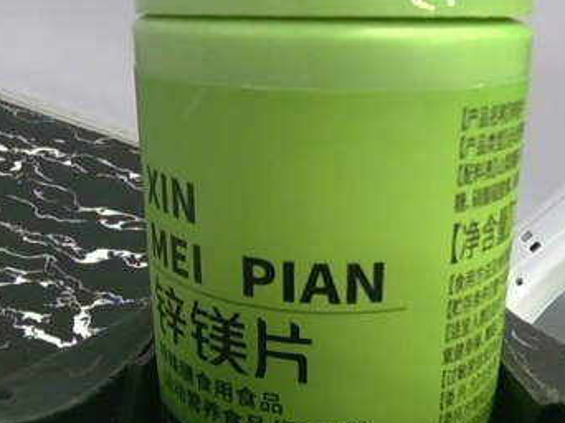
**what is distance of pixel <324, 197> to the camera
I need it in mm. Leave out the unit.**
66

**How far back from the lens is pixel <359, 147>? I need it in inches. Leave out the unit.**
2.5

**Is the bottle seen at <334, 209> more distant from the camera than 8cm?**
no

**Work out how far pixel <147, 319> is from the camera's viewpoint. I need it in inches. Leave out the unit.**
4.3

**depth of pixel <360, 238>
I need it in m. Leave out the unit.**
0.068

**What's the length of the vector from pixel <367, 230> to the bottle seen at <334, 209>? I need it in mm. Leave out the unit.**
4

